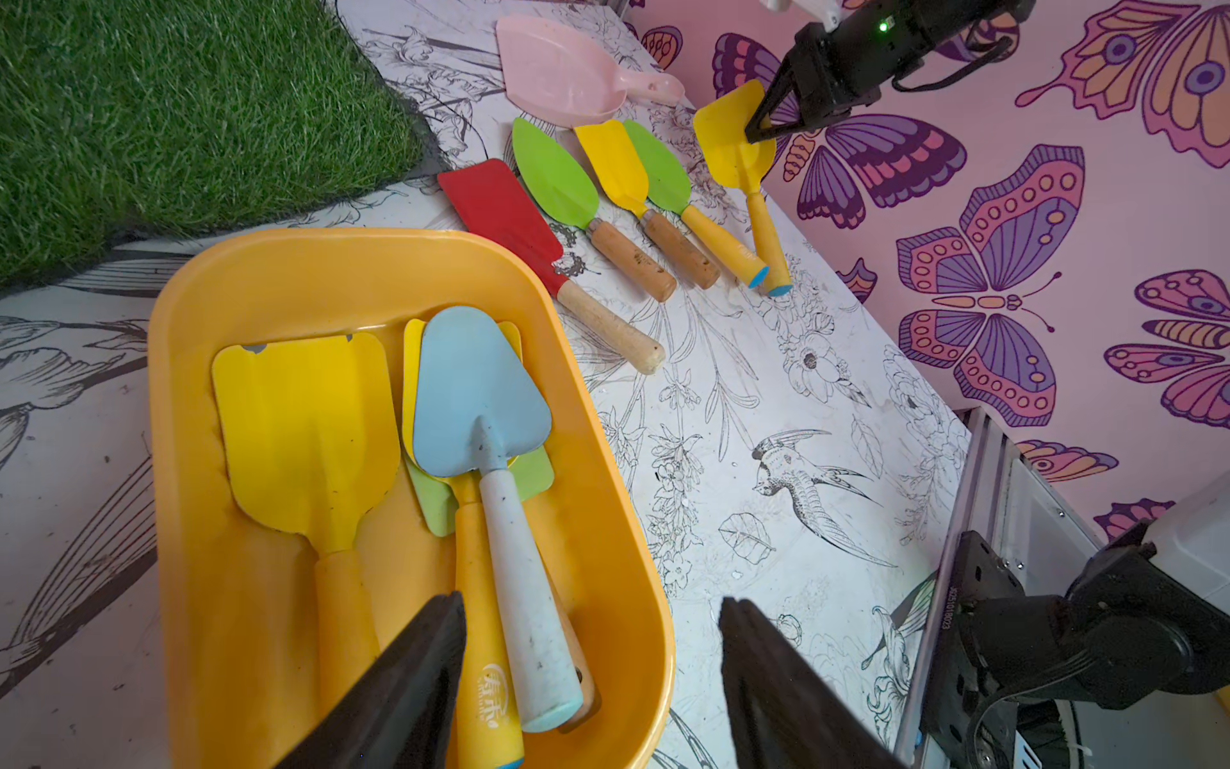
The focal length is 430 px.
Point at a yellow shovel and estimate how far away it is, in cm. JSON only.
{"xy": [740, 161], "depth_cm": 44.1}
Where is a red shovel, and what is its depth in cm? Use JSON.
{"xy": [493, 204], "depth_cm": 31.7}
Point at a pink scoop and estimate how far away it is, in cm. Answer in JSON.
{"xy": [565, 81], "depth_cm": 45.1}
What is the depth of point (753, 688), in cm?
8.3
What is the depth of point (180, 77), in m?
0.24
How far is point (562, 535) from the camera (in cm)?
23.8
